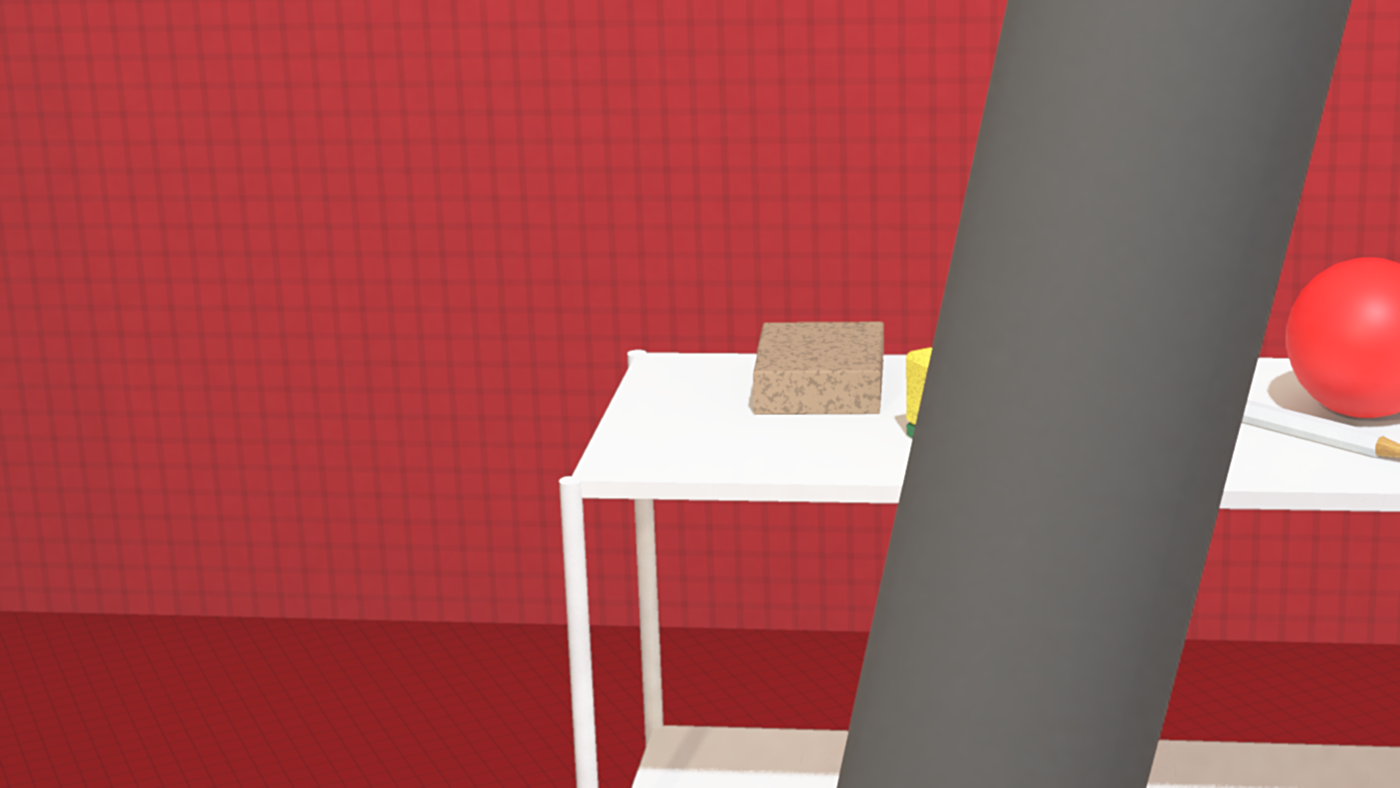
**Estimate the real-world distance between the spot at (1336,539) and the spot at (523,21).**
3.9 feet

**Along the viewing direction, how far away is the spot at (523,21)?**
10.0 feet

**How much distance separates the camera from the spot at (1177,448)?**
1.1 feet

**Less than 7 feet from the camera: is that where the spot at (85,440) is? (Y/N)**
N

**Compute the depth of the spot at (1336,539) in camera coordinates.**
10.2 feet

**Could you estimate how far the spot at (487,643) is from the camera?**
10.6 feet

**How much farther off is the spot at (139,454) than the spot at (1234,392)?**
9.7 feet

